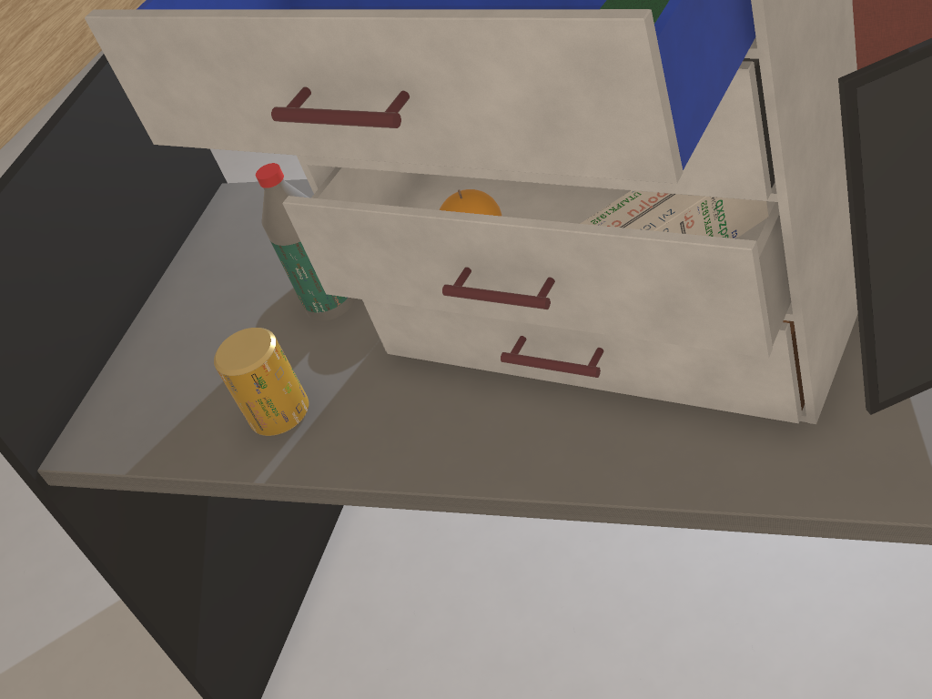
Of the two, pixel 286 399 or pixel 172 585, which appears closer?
pixel 286 399

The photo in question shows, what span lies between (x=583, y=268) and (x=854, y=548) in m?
0.957

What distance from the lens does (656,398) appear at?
1263 millimetres

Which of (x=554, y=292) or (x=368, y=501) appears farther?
(x=368, y=501)

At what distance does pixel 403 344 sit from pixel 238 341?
18.6cm

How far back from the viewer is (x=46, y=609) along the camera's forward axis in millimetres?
2211

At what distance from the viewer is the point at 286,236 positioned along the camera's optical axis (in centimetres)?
143.3

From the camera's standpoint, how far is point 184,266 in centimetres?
170.0

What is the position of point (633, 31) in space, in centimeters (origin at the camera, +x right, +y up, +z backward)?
(10.3, 19.6, -75.3)

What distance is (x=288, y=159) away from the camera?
10.101 ft

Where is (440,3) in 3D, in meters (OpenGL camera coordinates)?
(-0.023, 0.312, -1.098)

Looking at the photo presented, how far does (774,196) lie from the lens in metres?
1.013

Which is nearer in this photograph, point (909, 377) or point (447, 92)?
point (447, 92)

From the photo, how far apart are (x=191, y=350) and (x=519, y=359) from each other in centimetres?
50.2

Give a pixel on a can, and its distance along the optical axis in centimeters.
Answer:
(261, 381), 134.3 centimeters

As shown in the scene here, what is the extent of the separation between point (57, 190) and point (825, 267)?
0.923 m

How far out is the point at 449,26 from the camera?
2.681 feet

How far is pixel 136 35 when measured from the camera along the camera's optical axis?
0.971 metres
